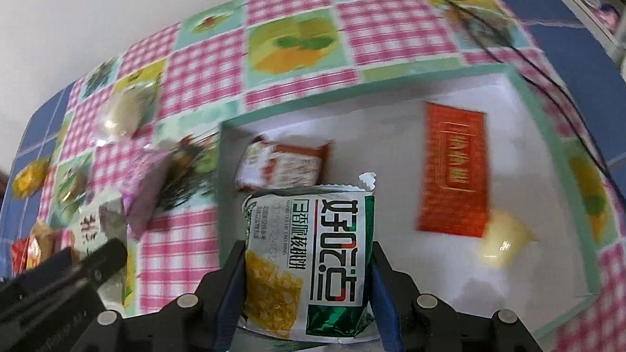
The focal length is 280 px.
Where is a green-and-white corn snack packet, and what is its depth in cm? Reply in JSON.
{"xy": [313, 262], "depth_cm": 10.2}
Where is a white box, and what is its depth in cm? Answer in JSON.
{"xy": [383, 155], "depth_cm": 23.2}
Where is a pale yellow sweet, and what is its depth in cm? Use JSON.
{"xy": [502, 239], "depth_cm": 15.4}
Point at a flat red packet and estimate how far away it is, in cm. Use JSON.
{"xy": [455, 179], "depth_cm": 19.8}
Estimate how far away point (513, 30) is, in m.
0.26
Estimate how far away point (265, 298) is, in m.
0.10
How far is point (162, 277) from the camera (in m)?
0.23
